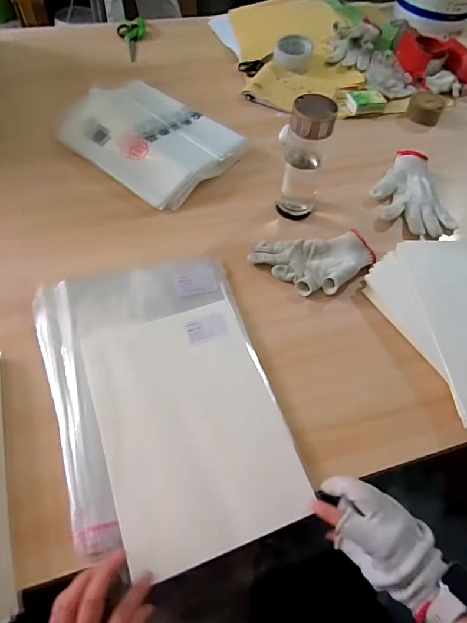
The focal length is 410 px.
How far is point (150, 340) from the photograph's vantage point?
1.779ft

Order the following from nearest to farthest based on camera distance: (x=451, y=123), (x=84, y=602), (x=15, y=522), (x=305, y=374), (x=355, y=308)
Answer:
(x=84, y=602) < (x=15, y=522) < (x=305, y=374) < (x=355, y=308) < (x=451, y=123)

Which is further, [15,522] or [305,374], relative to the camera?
[305,374]

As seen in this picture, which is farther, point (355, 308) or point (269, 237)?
point (269, 237)

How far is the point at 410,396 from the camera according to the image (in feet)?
1.75

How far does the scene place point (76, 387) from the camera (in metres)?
0.52

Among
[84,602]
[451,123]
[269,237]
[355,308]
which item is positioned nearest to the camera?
[84,602]

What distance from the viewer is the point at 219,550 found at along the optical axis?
1.420ft

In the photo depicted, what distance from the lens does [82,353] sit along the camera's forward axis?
0.53 metres

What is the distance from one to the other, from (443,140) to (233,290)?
0.60 meters

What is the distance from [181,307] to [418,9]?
3.569ft

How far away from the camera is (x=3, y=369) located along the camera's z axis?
1.736ft

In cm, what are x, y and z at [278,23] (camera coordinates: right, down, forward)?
(11.0, -71.0, 101.0)

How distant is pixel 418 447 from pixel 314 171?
424mm

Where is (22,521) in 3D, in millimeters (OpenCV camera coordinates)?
(-226, 226, 440)

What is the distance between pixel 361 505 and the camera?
1.393 feet

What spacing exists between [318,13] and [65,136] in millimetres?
690

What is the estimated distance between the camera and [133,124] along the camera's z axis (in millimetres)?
774

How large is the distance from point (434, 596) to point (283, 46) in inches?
41.20

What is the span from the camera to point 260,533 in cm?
44.0

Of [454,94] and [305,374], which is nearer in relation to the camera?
[305,374]

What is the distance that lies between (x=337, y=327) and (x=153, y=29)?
0.92 meters

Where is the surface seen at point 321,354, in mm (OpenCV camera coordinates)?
(121, 60, 564)
